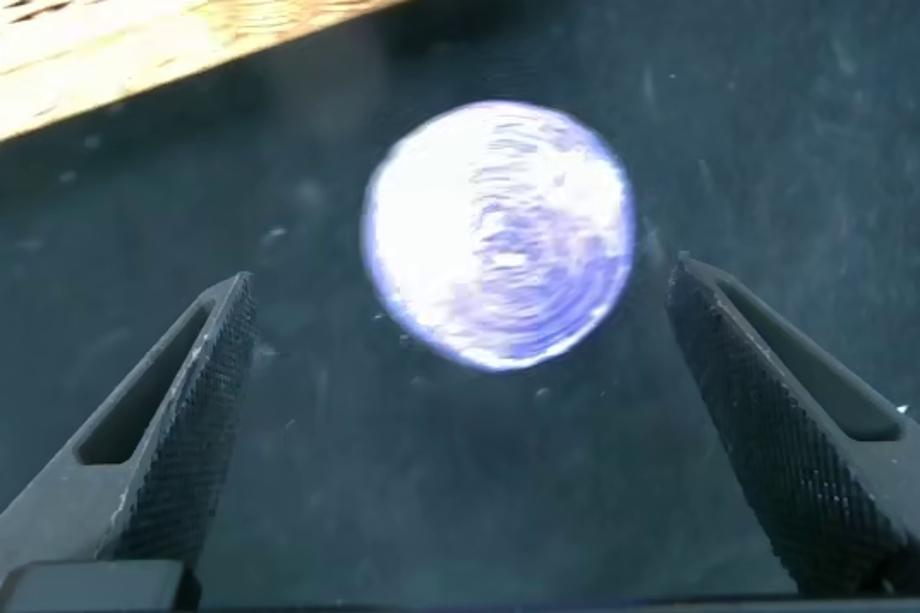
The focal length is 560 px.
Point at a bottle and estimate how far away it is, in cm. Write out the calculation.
Pixel: (500, 232)
Edges: (499, 102), (499, 370)
Apparent size = 370 - 102 = 268 px
True size: about 6.2 cm
Distance from the camera = focal length * true size / apparent size = 560 * 6.2 / 268 = 13.0 cm
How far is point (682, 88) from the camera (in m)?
0.245
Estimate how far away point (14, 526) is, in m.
0.067
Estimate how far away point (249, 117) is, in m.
0.221
